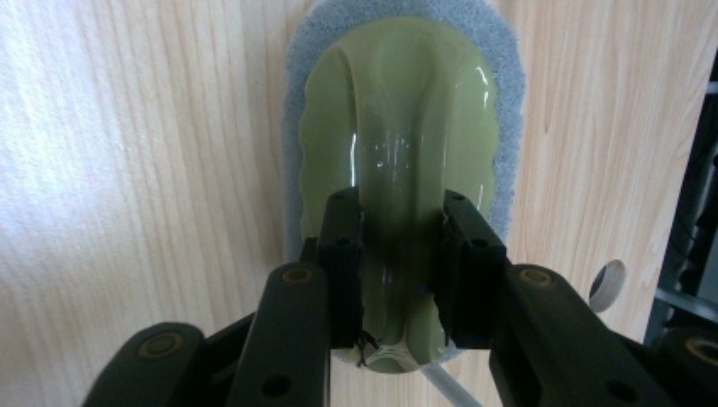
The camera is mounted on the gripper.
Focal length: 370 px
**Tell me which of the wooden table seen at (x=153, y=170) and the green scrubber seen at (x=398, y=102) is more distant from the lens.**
The wooden table

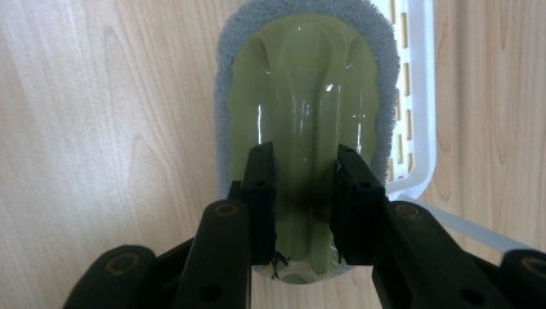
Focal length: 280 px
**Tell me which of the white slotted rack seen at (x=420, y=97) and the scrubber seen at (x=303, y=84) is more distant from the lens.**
The white slotted rack

